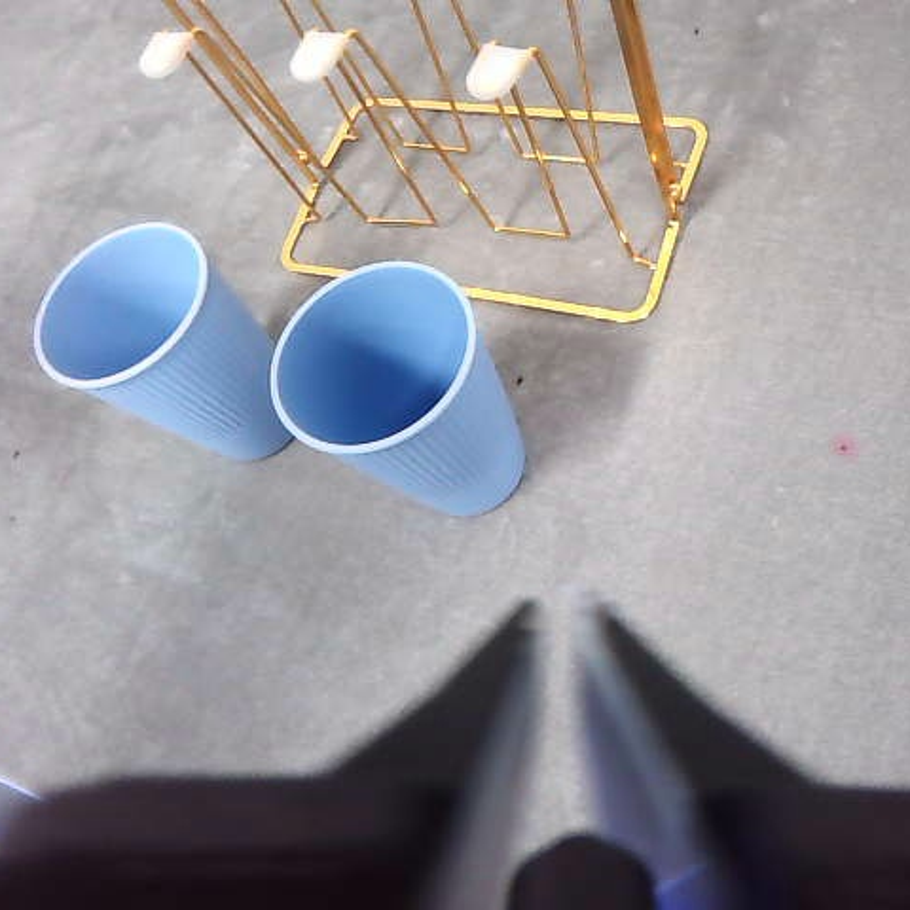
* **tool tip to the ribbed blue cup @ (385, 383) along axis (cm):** 27.4
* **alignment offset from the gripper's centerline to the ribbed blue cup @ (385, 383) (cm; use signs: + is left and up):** (+8.5, -4.1)
